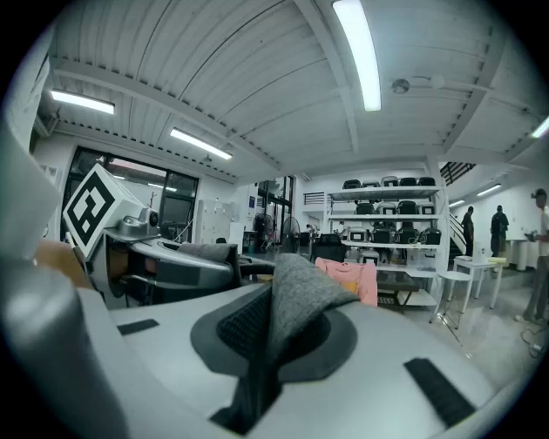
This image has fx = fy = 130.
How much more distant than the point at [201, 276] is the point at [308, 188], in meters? 7.59
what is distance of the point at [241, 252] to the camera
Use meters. 4.44
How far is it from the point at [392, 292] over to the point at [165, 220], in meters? 5.16
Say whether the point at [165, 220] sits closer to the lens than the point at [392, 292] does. No
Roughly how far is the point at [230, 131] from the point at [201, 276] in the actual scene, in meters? 2.76
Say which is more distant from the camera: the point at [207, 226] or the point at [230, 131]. point at [207, 226]
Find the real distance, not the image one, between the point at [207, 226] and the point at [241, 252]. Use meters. 1.55
